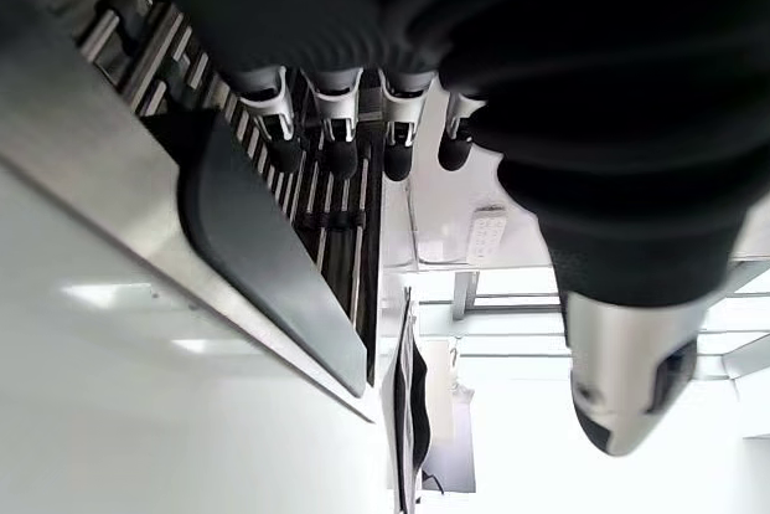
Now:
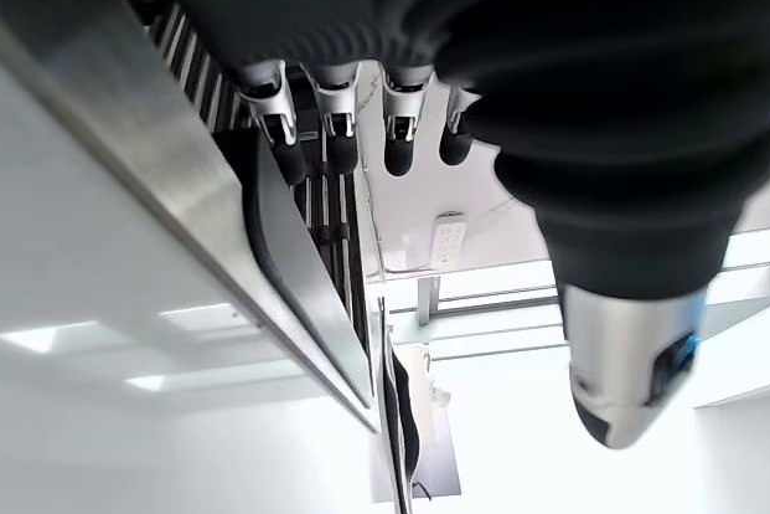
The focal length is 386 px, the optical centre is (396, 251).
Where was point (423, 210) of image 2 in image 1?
[462, 202]
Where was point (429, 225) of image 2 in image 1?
[468, 218]
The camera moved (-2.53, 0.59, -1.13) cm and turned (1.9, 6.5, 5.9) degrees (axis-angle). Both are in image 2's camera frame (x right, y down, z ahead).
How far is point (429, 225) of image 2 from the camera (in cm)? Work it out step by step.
Same point in image 1: (468, 218)
Lens distortion: small
With the camera's turn undone = (468, 218) rotated by (-1.9, -6.5, -5.9) degrees = (420, 226)
Disparity in x = 420 - 429 = -9 px, too small to triangulate
Estimated depth ≈ 91.2 cm
